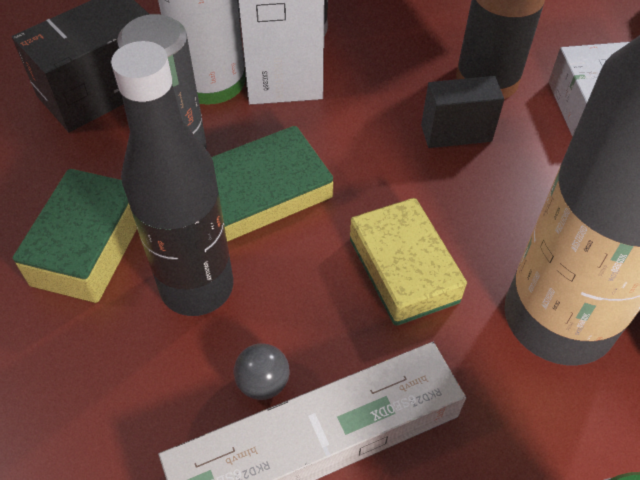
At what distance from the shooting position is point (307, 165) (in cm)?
61.9

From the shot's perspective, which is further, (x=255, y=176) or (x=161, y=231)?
(x=255, y=176)

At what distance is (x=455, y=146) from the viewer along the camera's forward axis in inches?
26.36

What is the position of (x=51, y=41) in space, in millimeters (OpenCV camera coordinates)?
(-238, -176, 640)

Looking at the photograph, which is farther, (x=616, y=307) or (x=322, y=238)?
(x=322, y=238)

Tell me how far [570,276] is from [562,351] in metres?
0.089

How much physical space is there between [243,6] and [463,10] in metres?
0.289

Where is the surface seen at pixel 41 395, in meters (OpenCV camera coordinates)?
(-0.203, 0.113, 0.525)

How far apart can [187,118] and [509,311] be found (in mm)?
305

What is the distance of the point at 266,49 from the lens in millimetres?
647

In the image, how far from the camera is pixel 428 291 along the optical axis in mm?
543

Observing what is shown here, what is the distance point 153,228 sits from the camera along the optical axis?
0.472 m

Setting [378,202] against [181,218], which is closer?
[181,218]

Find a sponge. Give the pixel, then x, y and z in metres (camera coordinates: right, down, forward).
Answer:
(78,237), at (-0.187, -0.002, 0.557)

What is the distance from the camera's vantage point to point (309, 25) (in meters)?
0.631

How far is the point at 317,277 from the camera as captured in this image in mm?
585

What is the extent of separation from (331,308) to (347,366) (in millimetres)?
51

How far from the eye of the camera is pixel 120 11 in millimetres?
665
